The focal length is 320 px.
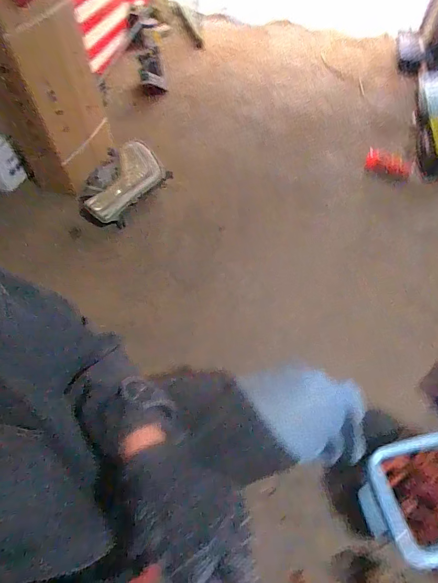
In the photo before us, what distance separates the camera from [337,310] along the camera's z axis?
111.0 centimetres

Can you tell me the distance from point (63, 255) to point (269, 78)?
136.1 cm

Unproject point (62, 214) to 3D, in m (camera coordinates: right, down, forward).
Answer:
(-0.633, -0.310, 1.280)

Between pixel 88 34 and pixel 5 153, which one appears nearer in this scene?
pixel 5 153

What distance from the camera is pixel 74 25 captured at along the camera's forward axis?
3.872 ft

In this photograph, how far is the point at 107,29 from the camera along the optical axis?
1667 millimetres

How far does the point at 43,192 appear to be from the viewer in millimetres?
1296

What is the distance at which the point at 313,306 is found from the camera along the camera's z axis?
3.624ft

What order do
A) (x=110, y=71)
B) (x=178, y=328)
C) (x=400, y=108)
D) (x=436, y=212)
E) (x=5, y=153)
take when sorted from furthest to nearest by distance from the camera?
(x=110, y=71) > (x=400, y=108) > (x=436, y=212) > (x=5, y=153) > (x=178, y=328)

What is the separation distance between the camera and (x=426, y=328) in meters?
1.02

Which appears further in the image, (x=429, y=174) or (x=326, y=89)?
(x=326, y=89)

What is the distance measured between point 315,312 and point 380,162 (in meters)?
0.87

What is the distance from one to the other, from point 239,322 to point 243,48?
154.4cm

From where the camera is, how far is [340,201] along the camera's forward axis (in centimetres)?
133.7

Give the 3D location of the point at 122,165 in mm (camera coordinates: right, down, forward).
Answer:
(-378, -498, 1248)

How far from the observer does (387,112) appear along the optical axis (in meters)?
1.49

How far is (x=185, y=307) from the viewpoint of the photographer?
1.04 m

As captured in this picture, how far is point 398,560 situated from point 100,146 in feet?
5.10

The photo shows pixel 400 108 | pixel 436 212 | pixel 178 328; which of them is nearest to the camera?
pixel 178 328

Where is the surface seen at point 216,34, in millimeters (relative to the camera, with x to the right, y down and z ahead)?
(-17, -1482, 1830)

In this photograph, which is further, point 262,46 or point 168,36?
point 168,36

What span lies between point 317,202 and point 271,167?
39.6 cm

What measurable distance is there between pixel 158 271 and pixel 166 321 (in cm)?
22.6
